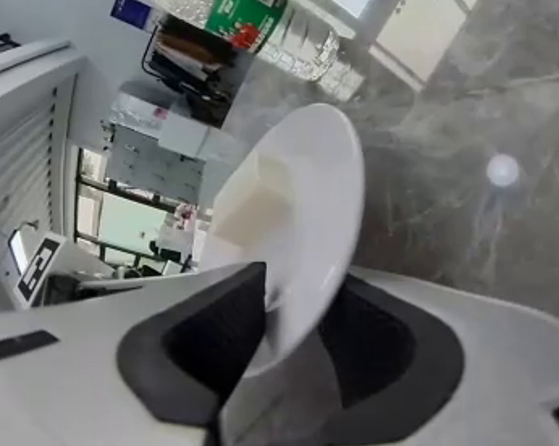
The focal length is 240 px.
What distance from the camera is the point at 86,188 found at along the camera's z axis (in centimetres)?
358.4

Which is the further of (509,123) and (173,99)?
(173,99)

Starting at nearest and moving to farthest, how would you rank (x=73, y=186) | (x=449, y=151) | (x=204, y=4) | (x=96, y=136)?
(x=449, y=151), (x=204, y=4), (x=96, y=136), (x=73, y=186)

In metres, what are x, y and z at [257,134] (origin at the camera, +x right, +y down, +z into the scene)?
(-0.032, -0.125, 0.334)

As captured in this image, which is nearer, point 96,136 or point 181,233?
point 96,136

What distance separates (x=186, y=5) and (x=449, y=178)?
0.215 metres

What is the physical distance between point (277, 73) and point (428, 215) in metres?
0.326

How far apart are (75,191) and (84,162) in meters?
0.615

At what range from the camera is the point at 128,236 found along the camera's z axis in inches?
168.80

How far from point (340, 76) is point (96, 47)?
3566 mm

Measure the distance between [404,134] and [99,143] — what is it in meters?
4.013

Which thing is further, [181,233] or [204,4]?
[181,233]

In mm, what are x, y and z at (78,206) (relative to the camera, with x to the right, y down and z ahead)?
(-3592, -81, 3775)

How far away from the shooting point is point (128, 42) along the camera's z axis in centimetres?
213.3

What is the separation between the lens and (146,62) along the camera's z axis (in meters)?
2.254

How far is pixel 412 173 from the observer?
11.1cm

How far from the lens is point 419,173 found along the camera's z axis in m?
0.108

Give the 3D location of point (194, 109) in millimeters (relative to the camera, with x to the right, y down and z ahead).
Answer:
(-1052, -1325, 2644)

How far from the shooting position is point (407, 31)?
115 mm

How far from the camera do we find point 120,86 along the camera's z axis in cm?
247.0

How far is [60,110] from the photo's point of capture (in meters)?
2.484

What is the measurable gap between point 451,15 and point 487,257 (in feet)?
0.426

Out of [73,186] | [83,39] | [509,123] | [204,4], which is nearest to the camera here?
[509,123]
